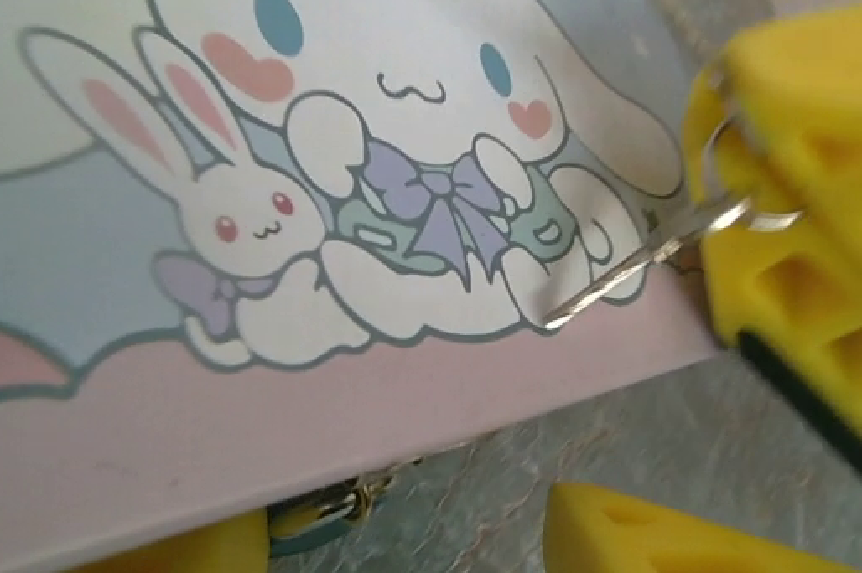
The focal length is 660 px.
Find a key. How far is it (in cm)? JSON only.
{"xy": [698, 221], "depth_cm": 8.6}
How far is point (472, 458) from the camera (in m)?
0.17
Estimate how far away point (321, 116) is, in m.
0.06
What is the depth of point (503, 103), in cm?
8.5
